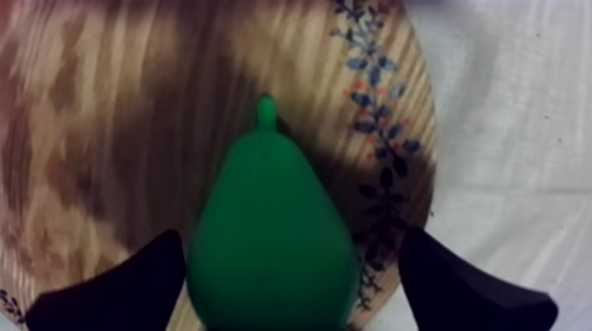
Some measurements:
distance between the board @ (106, 114) and the surface at (115, 18) ... 1.6 inches
camera-to-surface at (215, 49) distance ... 4.7 inches
less depth (the board @ (106, 114) vs the surface at (491, 160)) ... The board @ (106, 114)
the pear @ (269, 238) depth value ... 3.7 inches
